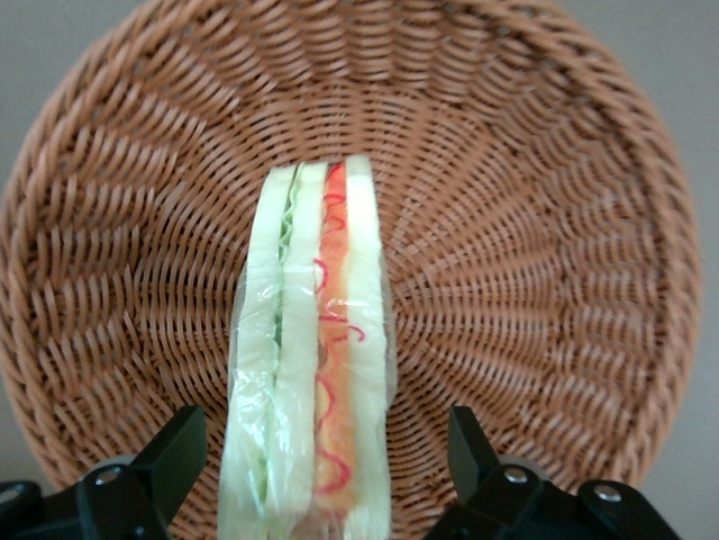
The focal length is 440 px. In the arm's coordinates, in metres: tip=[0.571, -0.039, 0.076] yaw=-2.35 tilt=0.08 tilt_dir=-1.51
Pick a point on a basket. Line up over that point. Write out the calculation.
Basket: at (537, 214)
Spot straight below the gripper: (330, 415)
Gap right in the image ~ 0.105 m
Gap up in the image ~ 0.076 m
Image right, in the arm's axes = (cos(yaw), sin(yaw)) = (cos(-2.35), sin(-2.35)) = (-0.703, -0.711)
Image up, in the arm's axes = (-sin(yaw), cos(yaw)) = (0.711, -0.703)
Move = gap right * image right + gap up * image up = 0.105 * (-0.703, -0.711) + 0.076 * (0.711, -0.703) = (-0.020, -0.128) m
Target = tip + move = (0.571, -0.039) + (-0.020, -0.128) = (0.551, -0.167) m
Distance to move = sqrt((-0.020)**2 + (-0.128)**2) = 0.130 m
Lined up already (within 0.02 m)? 0.130 >= 0.02, so no
